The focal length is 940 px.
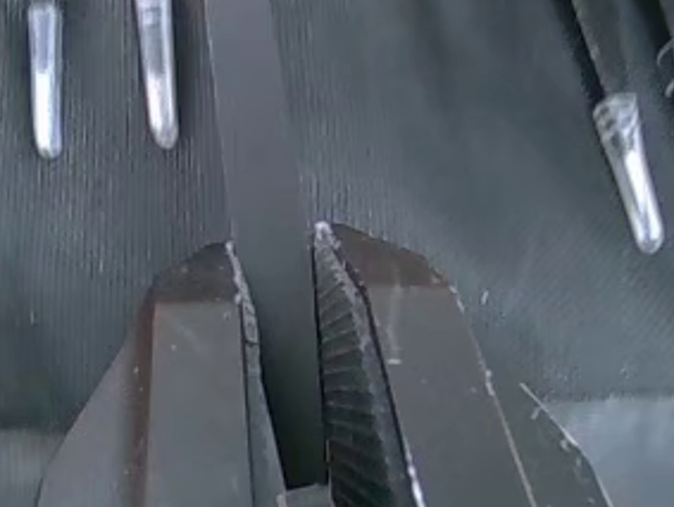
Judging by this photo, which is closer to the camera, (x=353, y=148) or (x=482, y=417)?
(x=482, y=417)

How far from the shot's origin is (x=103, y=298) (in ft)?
0.45

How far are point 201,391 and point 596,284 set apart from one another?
0.11m

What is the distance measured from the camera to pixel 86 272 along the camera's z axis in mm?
137

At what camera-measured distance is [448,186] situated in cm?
15.8

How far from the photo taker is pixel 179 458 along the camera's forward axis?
2.50 inches

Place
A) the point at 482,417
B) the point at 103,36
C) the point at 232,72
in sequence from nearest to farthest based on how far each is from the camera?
1. the point at 482,417
2. the point at 232,72
3. the point at 103,36

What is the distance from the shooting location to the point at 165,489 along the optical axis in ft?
0.20

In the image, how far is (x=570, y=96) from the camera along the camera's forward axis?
17.3 centimetres

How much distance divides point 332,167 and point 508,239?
31 millimetres

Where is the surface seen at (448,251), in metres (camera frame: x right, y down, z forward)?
(0.017, -0.001, 0.155)

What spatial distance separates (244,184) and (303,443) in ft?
0.09

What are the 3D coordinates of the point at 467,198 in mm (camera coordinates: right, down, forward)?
(21, -9, 159)

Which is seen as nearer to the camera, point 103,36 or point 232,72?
point 232,72

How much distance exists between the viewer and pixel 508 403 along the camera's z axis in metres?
0.07

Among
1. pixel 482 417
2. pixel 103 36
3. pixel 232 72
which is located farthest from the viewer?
pixel 103 36

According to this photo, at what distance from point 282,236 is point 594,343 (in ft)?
0.25

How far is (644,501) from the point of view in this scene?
153mm

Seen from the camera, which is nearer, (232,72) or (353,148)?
(232,72)

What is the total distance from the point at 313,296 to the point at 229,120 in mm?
24

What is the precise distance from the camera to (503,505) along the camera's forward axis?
0.210 feet

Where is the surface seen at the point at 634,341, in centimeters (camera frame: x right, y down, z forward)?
(4.7, 1.4, 16.1)

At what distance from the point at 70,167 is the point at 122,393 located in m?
0.08
